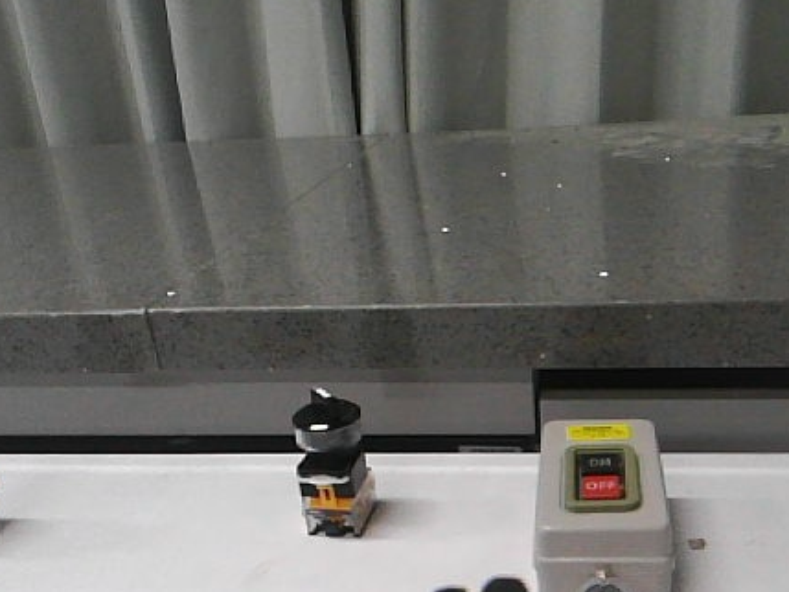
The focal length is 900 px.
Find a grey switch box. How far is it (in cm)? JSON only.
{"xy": [606, 563], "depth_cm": 38.1}
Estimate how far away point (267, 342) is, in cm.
52.5
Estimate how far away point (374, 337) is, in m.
0.515
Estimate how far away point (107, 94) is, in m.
1.172
